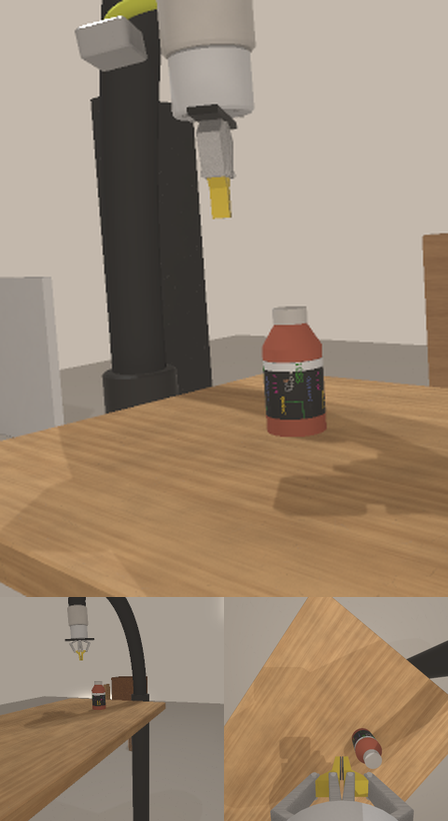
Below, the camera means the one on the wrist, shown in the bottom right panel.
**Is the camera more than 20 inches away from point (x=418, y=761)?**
No.

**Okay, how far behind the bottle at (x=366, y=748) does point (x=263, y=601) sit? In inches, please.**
28.1 inches behind.

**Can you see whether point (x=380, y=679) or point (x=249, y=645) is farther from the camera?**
My answer is point (x=249, y=645).

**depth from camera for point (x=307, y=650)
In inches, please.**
About 11.8 inches.

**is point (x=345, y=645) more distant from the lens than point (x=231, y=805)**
No.

